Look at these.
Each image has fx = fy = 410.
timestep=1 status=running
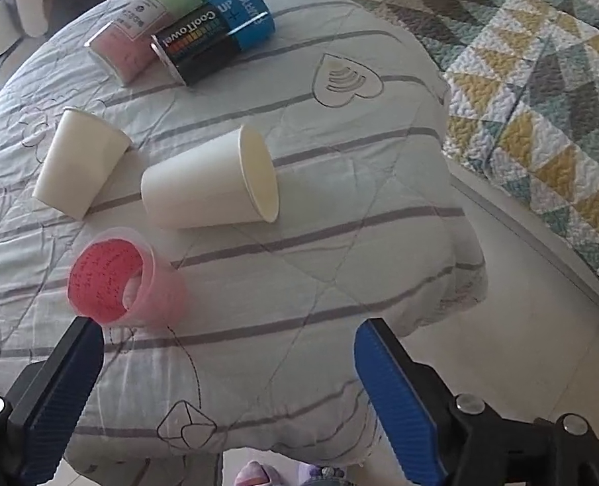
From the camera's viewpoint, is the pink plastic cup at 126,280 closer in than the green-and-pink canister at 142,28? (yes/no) yes
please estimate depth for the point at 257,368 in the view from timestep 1 27.1 centimeters
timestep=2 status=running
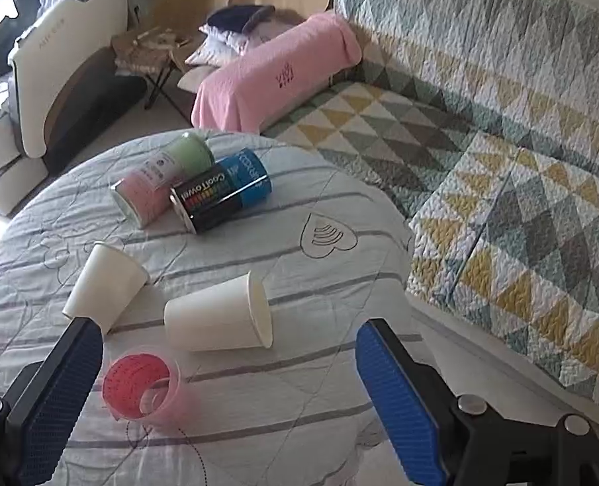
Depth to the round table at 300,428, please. 32.6 centimeters
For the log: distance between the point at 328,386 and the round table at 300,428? 4.5 centimeters
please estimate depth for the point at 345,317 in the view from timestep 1 27.8 centimeters
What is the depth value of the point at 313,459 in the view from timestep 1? 35.9 centimeters
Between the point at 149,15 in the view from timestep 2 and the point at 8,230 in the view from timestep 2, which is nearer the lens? the point at 8,230 in the view from timestep 2
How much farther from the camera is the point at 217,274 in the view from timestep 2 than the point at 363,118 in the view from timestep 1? 10.9 centimeters
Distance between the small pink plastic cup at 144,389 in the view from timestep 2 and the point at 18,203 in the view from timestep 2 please 174.5 centimeters
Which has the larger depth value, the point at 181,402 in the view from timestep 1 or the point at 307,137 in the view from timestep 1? the point at 307,137 in the view from timestep 1
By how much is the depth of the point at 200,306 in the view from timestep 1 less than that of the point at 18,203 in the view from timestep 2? 130.6 centimeters
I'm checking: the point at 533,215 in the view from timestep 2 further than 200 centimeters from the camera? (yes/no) no
